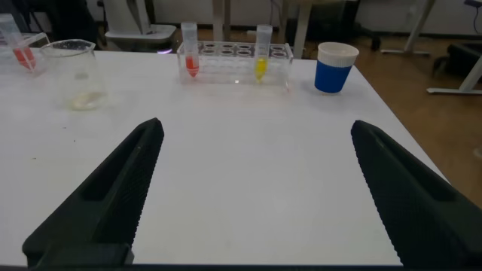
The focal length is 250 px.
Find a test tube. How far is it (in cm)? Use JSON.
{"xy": [188, 25], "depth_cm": 48.8}
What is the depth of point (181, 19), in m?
3.292
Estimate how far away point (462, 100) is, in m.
1.991
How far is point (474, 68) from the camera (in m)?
1.900
